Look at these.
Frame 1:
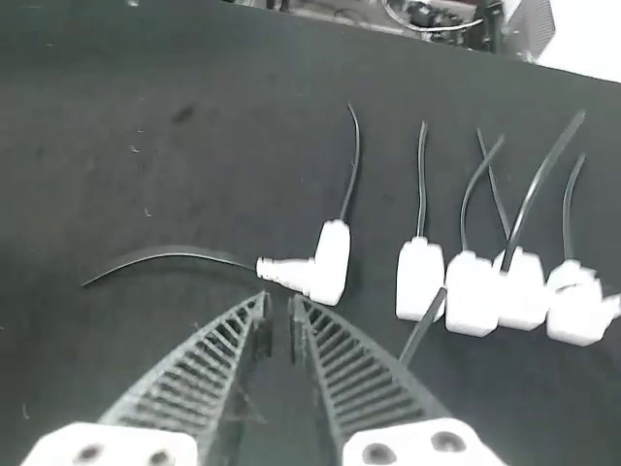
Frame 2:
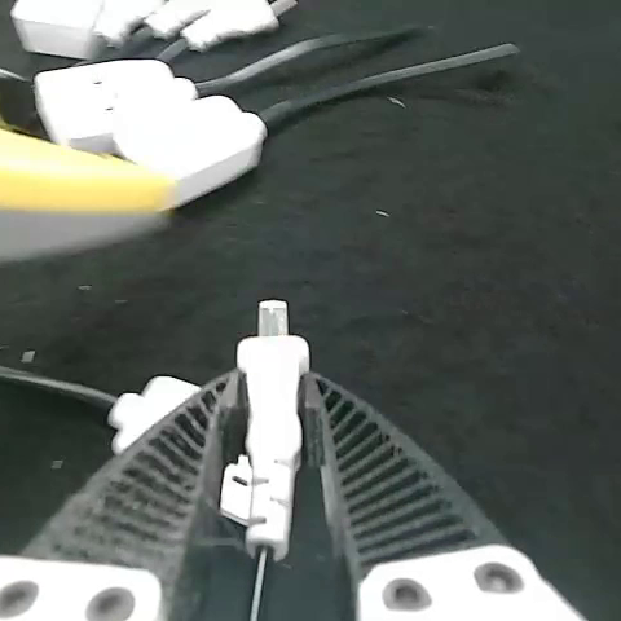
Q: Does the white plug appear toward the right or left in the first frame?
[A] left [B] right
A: [B]
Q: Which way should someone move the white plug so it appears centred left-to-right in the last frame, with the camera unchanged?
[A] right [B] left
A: [A]
